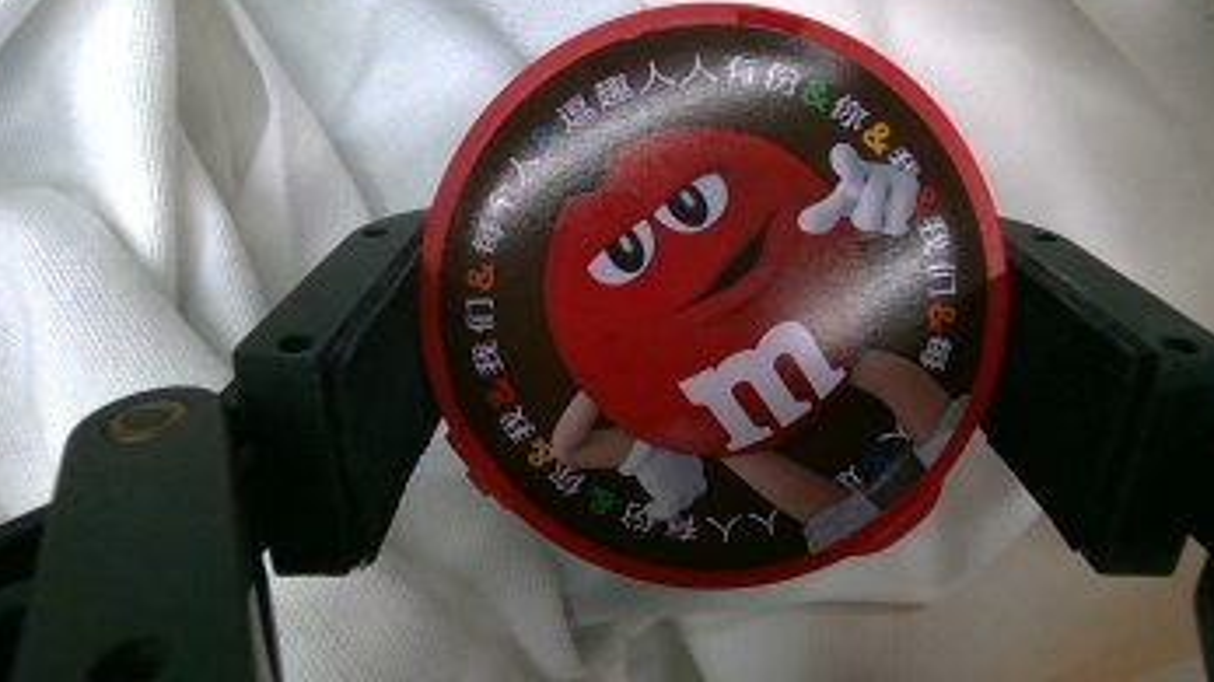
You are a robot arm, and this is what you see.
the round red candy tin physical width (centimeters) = 6.4
